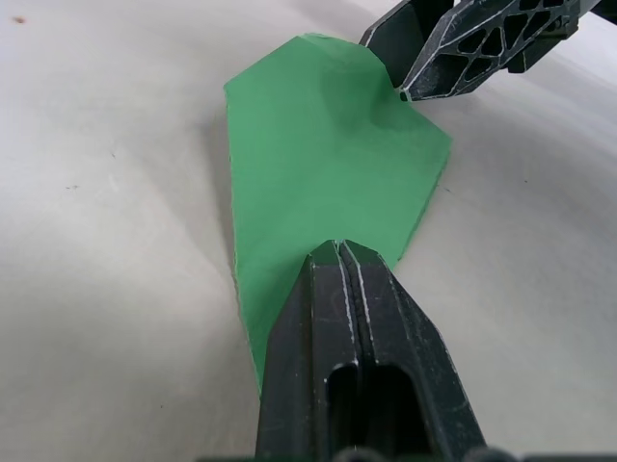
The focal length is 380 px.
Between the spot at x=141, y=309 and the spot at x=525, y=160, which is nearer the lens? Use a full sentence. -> Of the two, the spot at x=525, y=160 and the spot at x=141, y=309, the one nearest the camera is the spot at x=141, y=309.
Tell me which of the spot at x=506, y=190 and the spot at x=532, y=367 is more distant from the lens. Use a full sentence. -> For the spot at x=506, y=190 versus the spot at x=532, y=367, the deeper object is the spot at x=506, y=190.
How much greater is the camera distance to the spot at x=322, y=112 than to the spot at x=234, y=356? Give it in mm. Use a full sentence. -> Along the optical axis, the spot at x=322, y=112 is offset behind the spot at x=234, y=356 by 46 millimetres.
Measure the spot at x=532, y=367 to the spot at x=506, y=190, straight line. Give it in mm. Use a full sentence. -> The straight-line distance between the spot at x=532, y=367 and the spot at x=506, y=190 is 76 millimetres.
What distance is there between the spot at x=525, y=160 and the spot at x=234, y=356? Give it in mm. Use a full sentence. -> The distance separating the spot at x=525, y=160 and the spot at x=234, y=356 is roughly 160 millimetres.
